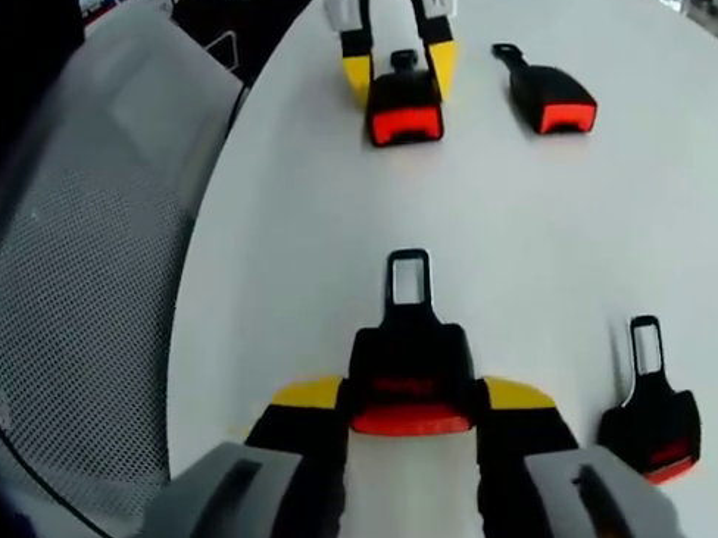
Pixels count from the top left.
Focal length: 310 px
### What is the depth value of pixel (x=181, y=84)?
243 millimetres

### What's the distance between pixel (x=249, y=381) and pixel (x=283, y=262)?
72 millimetres

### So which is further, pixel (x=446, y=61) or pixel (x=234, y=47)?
pixel (x=234, y=47)

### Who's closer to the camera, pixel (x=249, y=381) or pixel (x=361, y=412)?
pixel (x=361, y=412)

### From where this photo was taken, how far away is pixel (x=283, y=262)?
182 millimetres

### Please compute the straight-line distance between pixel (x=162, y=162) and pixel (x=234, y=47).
1649 millimetres

